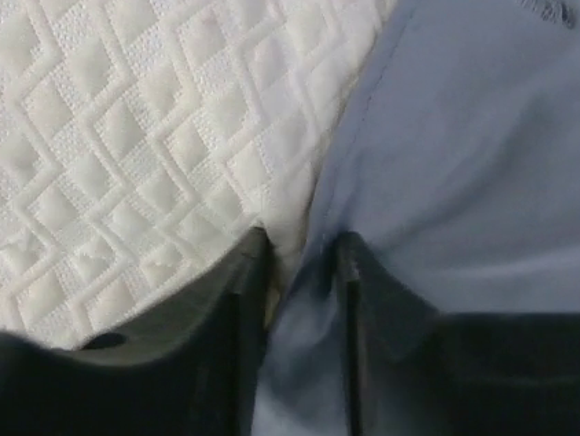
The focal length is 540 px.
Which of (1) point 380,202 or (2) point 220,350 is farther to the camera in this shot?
(1) point 380,202

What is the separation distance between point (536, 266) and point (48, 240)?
131 mm

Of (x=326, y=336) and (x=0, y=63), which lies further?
(x=326, y=336)

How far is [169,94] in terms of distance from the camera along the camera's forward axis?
12.9 cm

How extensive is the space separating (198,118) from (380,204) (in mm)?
53

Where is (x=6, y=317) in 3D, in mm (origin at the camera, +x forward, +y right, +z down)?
(136, -68, 24)

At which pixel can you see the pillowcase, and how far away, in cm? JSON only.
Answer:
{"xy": [535, 165], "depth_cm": 15.1}

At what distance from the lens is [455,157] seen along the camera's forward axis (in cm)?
14.7

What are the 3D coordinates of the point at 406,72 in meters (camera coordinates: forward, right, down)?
(0.141, 0.031, -0.039)

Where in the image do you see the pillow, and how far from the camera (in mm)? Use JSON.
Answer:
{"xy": [123, 96], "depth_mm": 128}

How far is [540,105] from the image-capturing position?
5.90 inches

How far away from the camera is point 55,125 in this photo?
0.127 m

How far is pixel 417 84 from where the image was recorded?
0.142 metres

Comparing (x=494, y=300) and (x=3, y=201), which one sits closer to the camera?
(x=3, y=201)

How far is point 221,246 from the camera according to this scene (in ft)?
0.462

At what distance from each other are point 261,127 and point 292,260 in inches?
1.36

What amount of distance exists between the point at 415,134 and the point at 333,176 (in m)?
0.026

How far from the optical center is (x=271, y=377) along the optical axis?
0.142 meters

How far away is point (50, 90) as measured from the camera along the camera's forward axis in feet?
0.409
